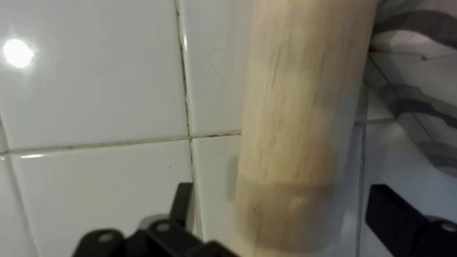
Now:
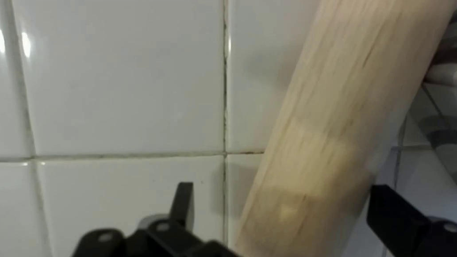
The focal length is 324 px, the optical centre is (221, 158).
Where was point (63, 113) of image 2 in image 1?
[31, 108]
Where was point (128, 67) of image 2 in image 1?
[89, 60]
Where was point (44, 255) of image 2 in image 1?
[27, 245]
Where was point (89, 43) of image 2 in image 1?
[49, 39]
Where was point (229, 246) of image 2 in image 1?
[203, 228]
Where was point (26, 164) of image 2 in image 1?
[3, 158]
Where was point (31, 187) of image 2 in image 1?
[8, 181]
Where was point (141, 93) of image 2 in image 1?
[103, 84]
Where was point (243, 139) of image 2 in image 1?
[206, 122]
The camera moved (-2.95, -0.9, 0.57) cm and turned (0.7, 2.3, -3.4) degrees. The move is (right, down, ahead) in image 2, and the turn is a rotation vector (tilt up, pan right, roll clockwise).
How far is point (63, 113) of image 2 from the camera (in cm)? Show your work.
In image 1: (31, 108)
Lens distortion: small
Corrected for the turn = (31, 108) rotated by (-0.7, -2.3, 3.4) degrees = (17, 99)
Disparity in x = 17 - 63 = -46 px
Pixels from centre = 17 - 221 = -204 px
Depth = (focal length * move right - pixels from centre * move ahead) / disparity = (324 * (-2.95) - (-204) * 0.57) / (-46) = (-955.8 - (-116.28)) / (-46) = -839.52 / (-46) = 18.3 cm
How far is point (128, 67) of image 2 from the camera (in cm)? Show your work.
In image 1: (89, 60)
Lens distortion: small
Corrected for the turn = (89, 60) rotated by (-0.7, -2.3, 3.4) degrees = (80, 55)
Disparity in x = 80 - 128 = -48 px
Pixels from centre = 80 - 221 = -141 px
Depth = (focal length * move right - pixels from centre * move ahead) / disparity = (324 * (-2.95) - (-141) * 0.57) / (-48) = (-955.8 - (-80.37)) / (-48) = -875.43 / (-48) = 18.2 cm
